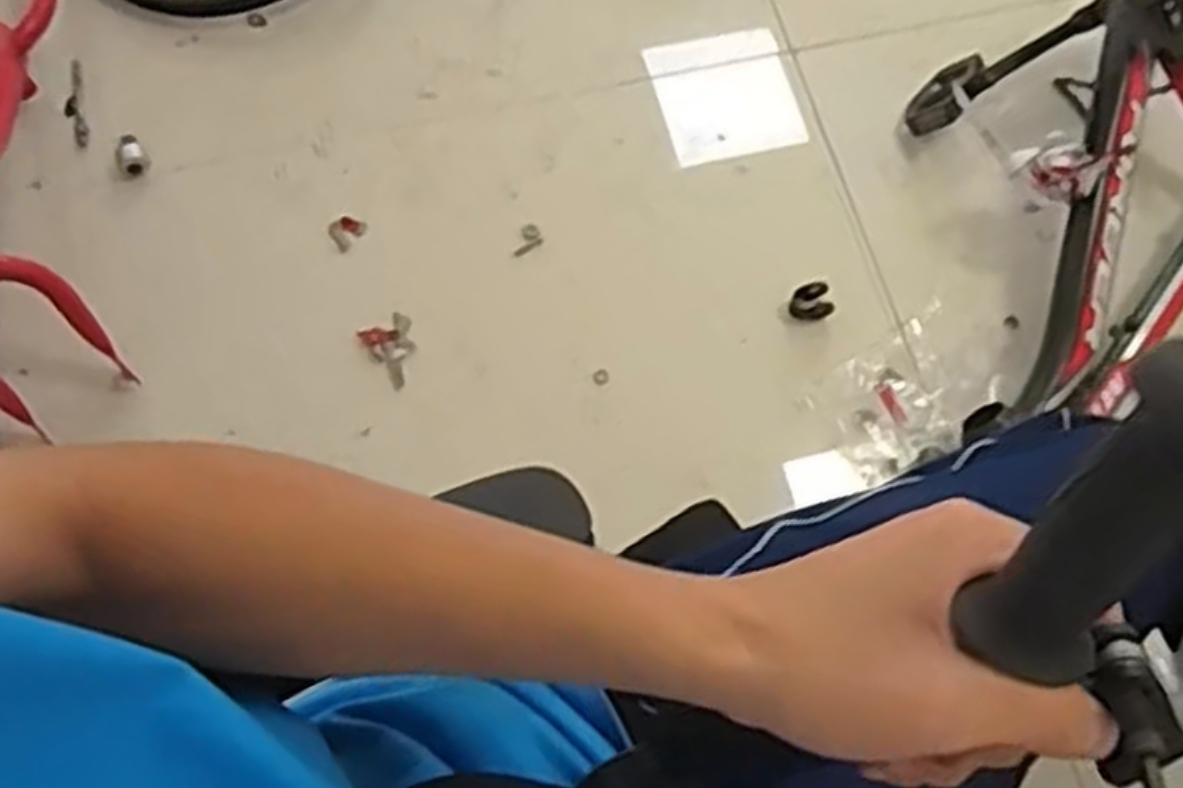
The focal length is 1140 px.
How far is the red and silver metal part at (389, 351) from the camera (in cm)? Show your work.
Edge pixels: (361, 329), (403, 387)
Real size ≈ 7.4 cm
Size in the image = sqrt((403 - 361)^2 + (387 - 329)^2) = 72 px
Depth = focal length * real size / size in the image = 1140 * 7.4 / 72 = 117.2 cm
